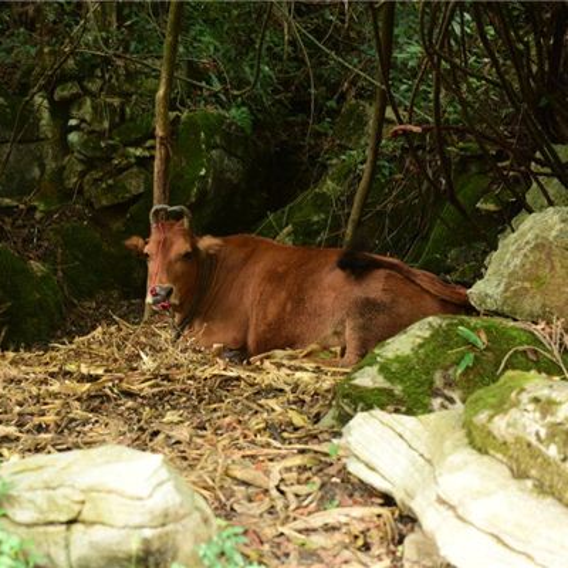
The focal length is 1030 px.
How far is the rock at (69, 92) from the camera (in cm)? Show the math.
Edge pixels: (53, 94), (81, 91)
Actual size ≈ 34.0 cm
Size in pixels = √((81 − 53)² + (94 − 91)²) = 28 px
Depth = focal length × actual size / size in pixels = 1030 × 34.0 / 28 = 1250.7 cm
